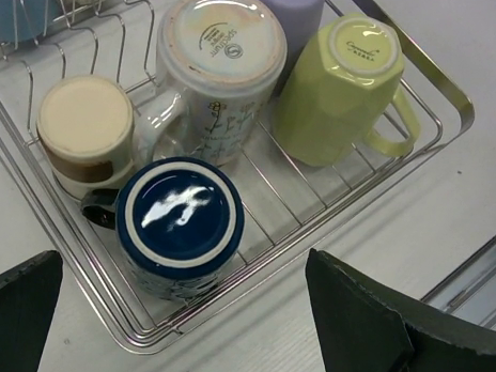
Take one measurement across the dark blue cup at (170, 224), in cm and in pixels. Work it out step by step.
True span ~ 8.3 cm
Opposite edges: (125, 260), (228, 179)
Span in pixels = sqrt((228 - 125)**2 + (260 - 179)**2) = 131 px
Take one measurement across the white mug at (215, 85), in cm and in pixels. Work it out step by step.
True span ~ 7.6 cm
Opposite edges: (157, 71), (268, 98)
Span in pixels = sqrt((268 - 157)**2 + (98 - 71)**2) = 114 px
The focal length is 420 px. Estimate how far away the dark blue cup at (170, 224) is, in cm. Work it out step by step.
Distance = focal length * true span / span in pixels = 420 * 8.3 / 131 = 26.6 cm
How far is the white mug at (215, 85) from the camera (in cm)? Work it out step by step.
Distance = focal length * true span / span in pixels = 420 * 7.6 / 114 = 28.0 cm
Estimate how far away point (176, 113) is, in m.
0.275
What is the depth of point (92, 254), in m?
0.360
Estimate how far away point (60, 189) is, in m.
0.378
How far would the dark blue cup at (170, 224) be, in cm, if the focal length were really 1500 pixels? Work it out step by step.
Distance = focal length * true span / span in pixels = 1500 * 8.3 / 131 = 95.0 cm
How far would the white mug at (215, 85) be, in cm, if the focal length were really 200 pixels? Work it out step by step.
Distance = focal length * true span / span in pixels = 200 * 7.6 / 114 = 13.3 cm
